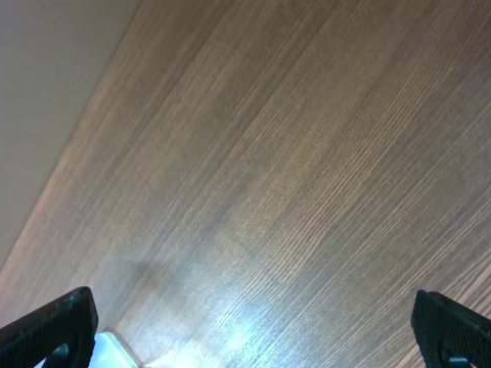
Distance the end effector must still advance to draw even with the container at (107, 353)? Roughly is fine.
about 21 cm

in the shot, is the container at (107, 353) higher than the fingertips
no

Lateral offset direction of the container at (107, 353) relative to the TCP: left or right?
left

